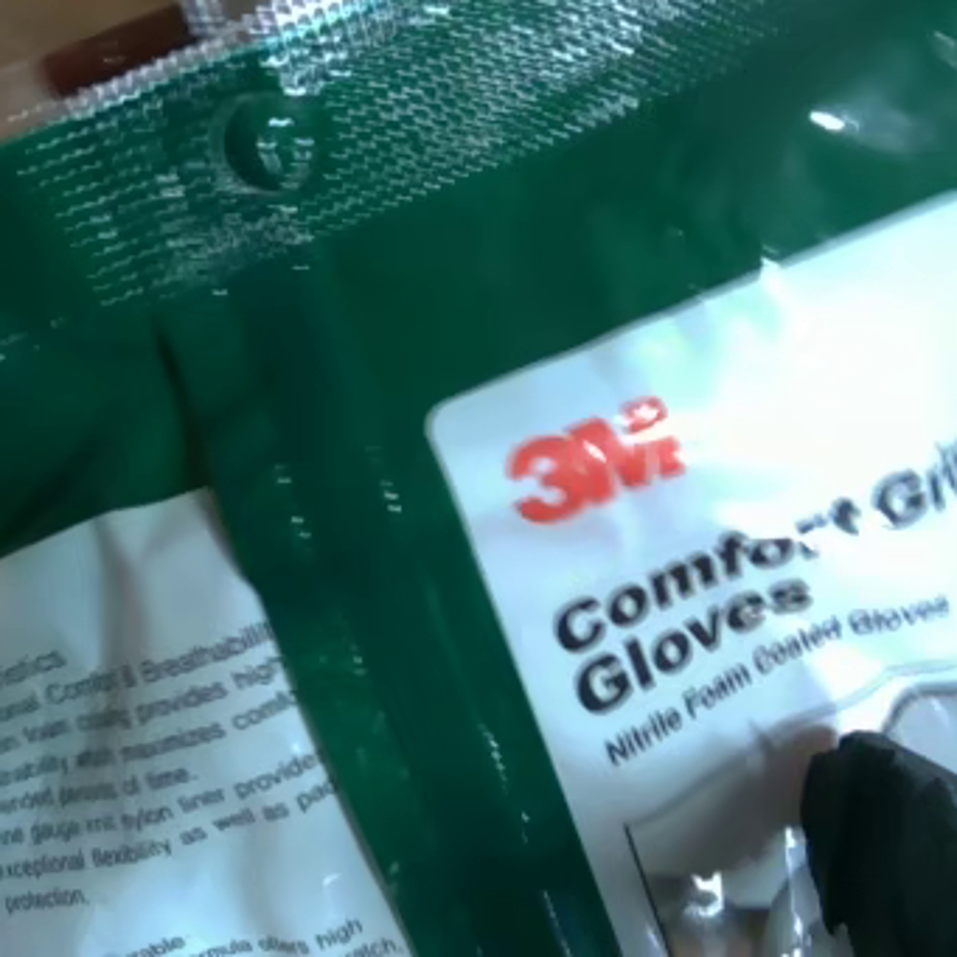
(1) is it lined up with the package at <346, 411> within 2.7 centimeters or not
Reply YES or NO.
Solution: NO
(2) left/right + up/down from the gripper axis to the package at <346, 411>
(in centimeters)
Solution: left by 0.3, up by 3.7
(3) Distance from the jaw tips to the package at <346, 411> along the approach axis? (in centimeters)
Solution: 1.0
